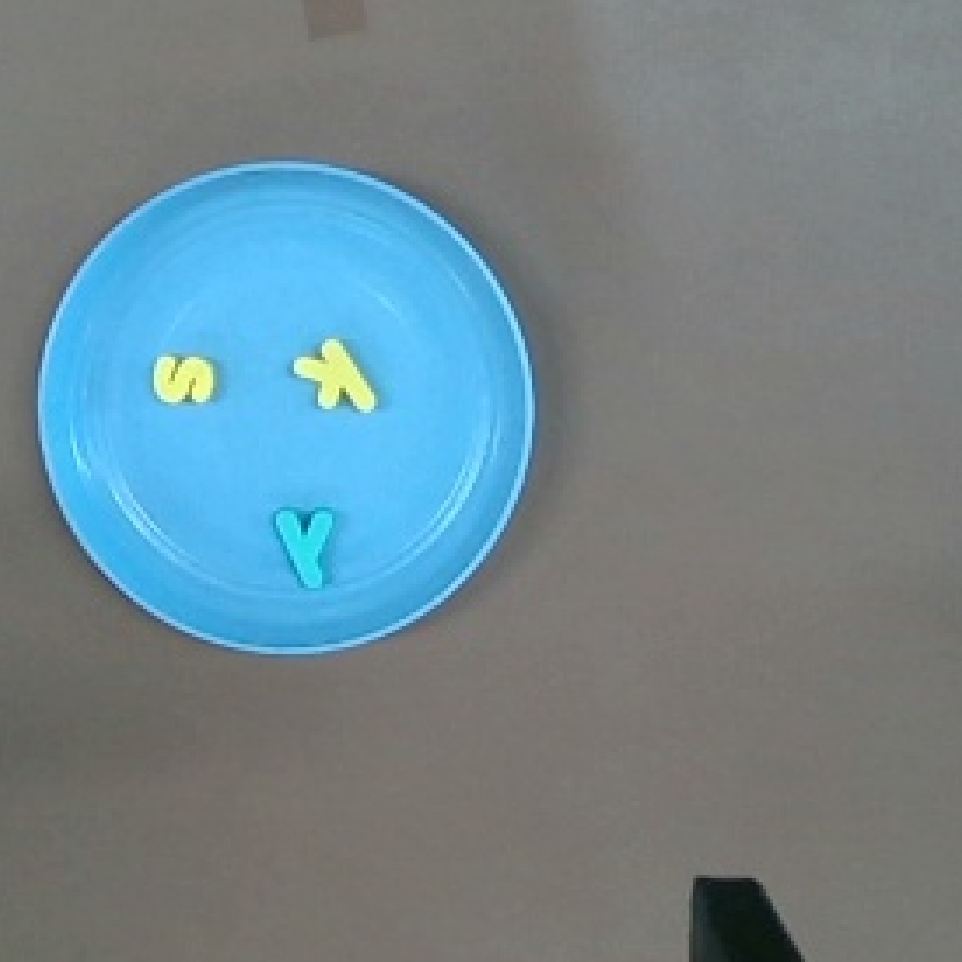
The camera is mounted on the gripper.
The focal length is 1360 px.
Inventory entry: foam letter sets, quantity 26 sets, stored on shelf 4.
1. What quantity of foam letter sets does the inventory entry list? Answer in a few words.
26 sets
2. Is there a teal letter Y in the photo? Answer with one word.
Yes
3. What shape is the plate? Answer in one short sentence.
The plate is round.
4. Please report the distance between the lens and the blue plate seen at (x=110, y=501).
Roughly 0.557 m
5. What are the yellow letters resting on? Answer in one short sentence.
The yellow letters are on the blue plate.
